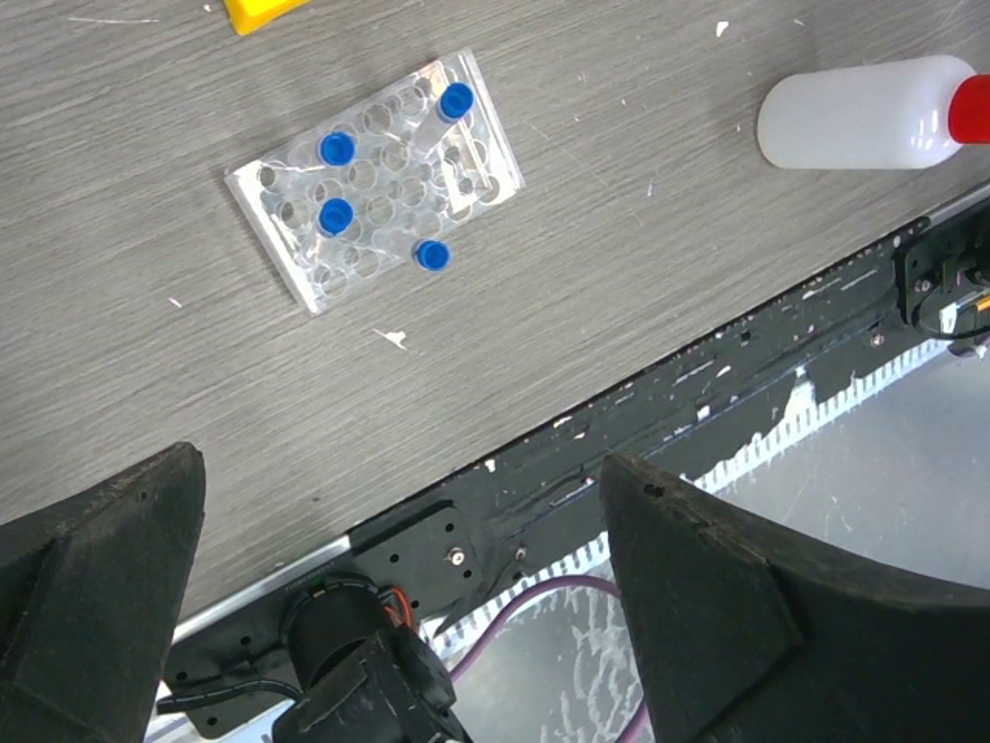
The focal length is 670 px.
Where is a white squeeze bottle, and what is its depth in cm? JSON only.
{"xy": [887, 116], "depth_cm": 36.4}
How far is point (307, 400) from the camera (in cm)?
37.8
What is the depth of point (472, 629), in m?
0.465
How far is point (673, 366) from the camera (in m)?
0.472
